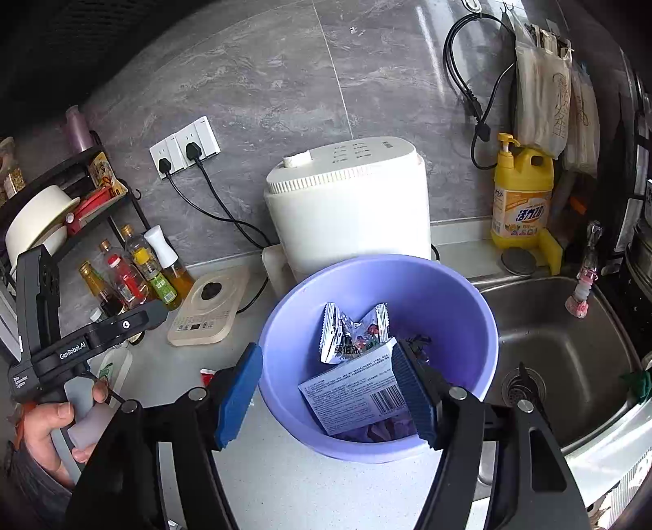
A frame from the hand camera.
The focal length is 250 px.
distance camera the purple basin at pixel column 379, row 355
Reply in plain English.
19.9 centimetres, roughly.
Of the white printed card at pixel column 351, row 387 and the crumpled silver snack wrapper at pixel column 351, row 330, which sits deeper in the scene? Reply in plain English.
The crumpled silver snack wrapper is farther.
I'm wondering how far the crumpled silver snack wrapper at pixel column 351, row 330 is from the white printed card at pixel column 351, row 387. Reply in plain English.
Around 6.4 centimetres, point to point.
Which is the more distant of the spot at column 261, row 451 and the spot at column 150, row 109? Reply in plain English.
The more distant is the spot at column 150, row 109.
How far into the scene is the spot at column 166, row 279, counting from the camera? Reply in plain English.
I'd estimate 56.2 centimetres.
I need to know: is the spot at column 151, row 270 over 80 centimetres from the camera? True or false?
false
Find which of the spot at column 417, row 375 and the spot at column 352, row 413 lies farther from the camera. Reply in plain English.
That's the spot at column 352, row 413.
